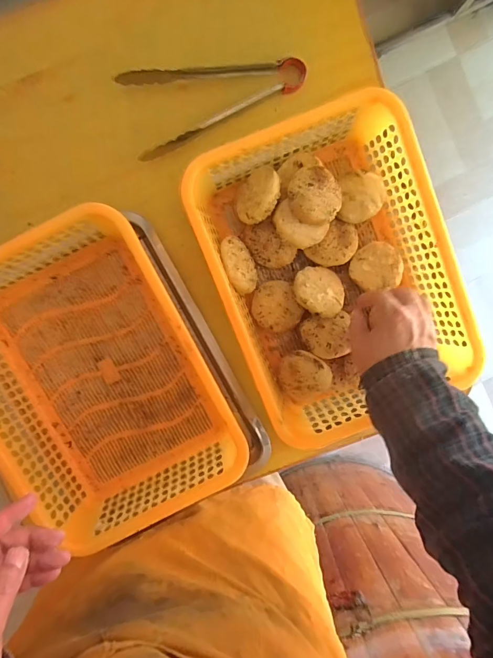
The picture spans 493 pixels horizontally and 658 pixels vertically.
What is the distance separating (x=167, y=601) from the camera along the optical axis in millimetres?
402

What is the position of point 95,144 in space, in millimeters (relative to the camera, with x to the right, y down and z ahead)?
(-191, -234, 509)

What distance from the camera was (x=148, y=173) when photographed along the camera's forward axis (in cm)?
52.0

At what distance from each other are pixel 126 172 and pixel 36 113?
130 mm

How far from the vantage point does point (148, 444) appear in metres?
0.555

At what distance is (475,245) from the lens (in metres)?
1.251

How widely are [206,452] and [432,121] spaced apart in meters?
1.219

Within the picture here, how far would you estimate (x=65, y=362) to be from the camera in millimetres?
535

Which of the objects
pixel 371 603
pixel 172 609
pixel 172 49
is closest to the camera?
pixel 172 609

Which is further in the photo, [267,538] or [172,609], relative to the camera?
[267,538]

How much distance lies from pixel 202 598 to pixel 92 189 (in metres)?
0.483

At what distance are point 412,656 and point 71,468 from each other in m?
0.520

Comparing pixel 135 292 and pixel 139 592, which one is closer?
pixel 139 592

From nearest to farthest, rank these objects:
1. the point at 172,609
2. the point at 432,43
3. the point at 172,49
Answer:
the point at 172,609 → the point at 172,49 → the point at 432,43

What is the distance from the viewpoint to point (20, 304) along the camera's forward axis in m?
0.519

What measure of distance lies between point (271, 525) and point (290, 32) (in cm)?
62.8

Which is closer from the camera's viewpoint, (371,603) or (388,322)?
(388,322)

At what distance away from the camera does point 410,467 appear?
14.46 inches

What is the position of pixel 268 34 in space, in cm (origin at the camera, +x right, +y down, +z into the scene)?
(2.7, -36.1, 49.3)

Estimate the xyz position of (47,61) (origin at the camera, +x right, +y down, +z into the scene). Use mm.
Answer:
(-247, -332, 500)

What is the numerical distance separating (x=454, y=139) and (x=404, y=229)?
95.6 cm

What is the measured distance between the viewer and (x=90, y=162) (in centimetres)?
51.1

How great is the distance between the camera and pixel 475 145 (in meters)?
1.234
